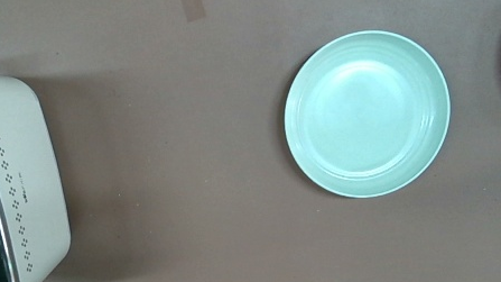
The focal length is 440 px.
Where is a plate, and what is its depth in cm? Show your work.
Position in the image: (369, 99)
Edge pixels: (285, 114), (450, 114)
Apparent size = 450 − 285 = 165 px
Real size ≈ 19.8 cm
Distance from the camera = focal length × real size / apparent size = 440 × 19.8 / 165 = 52.8 cm
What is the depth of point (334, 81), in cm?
52.9
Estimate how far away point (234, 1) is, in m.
0.522
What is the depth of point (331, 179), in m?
0.547
